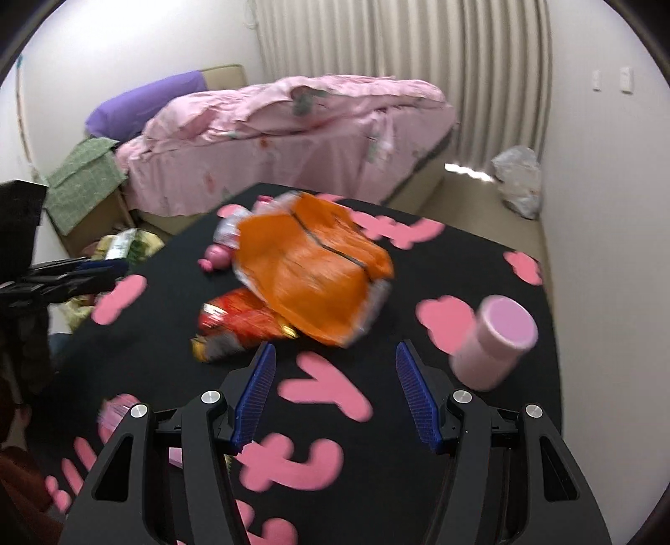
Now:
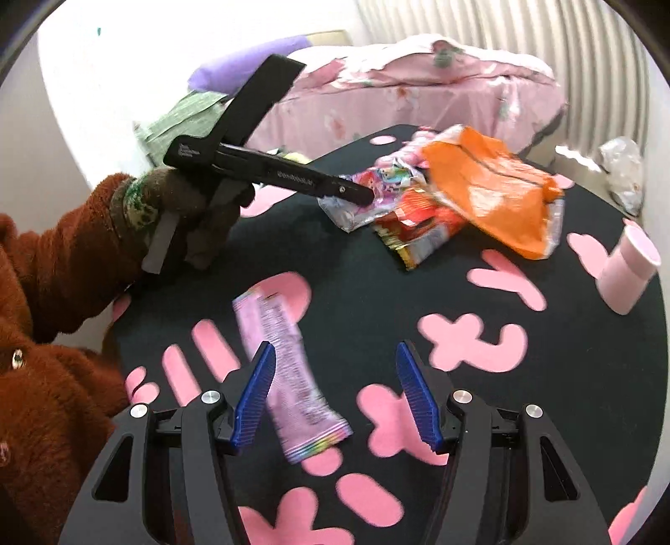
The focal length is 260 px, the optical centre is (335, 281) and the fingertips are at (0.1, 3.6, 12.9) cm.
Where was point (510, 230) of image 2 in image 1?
[311, 316]
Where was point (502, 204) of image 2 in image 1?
[309, 288]
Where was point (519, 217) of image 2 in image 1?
[326, 302]
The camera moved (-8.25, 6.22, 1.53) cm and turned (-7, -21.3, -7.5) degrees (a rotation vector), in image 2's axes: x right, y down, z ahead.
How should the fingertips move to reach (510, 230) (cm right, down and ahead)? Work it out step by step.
In image 1: (311, 316)
Lens distortion: too large to triangulate
Depth by eye ≈ 17.3 cm
Right of the camera ≈ 14.2 cm
Down from the camera ≈ -4.2 cm
Offset = (right, down, depth) − fingertips = (14.2, -4.2, 17.3) − (0.1, 3.6, 12.9) = (14.1, -7.8, 4.4) cm
Would closing now pinch that exact spot? no
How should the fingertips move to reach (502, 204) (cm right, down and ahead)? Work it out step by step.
In image 1: (309, 288)
Lens distortion: too large to triangulate
Depth by eye ≈ 17.5 cm
Right of the camera ≈ 13.7 cm
Down from the camera ≈ -6.3 cm
Offset = (right, down, depth) − fingertips = (13.7, -6.3, 17.5) − (0.1, 3.6, 12.9) = (13.6, -9.9, 4.6) cm
Would closing now pinch that exact spot? no
